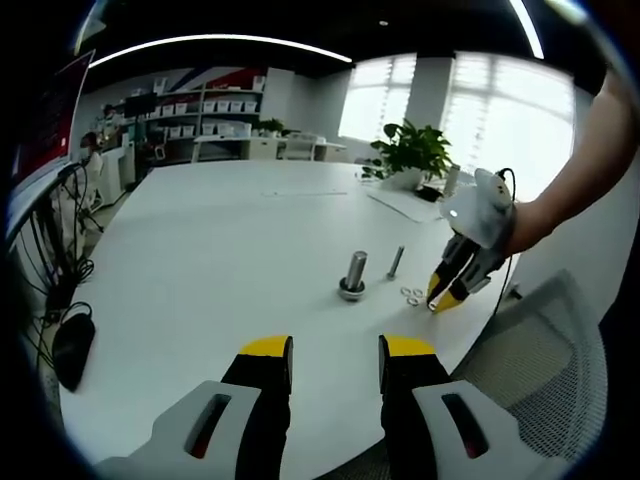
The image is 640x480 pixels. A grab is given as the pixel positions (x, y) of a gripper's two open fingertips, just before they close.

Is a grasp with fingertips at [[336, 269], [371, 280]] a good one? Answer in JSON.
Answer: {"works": true}

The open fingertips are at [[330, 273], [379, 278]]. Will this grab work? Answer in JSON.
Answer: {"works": true}

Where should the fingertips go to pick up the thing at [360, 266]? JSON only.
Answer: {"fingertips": [[342, 263], [366, 286]]}

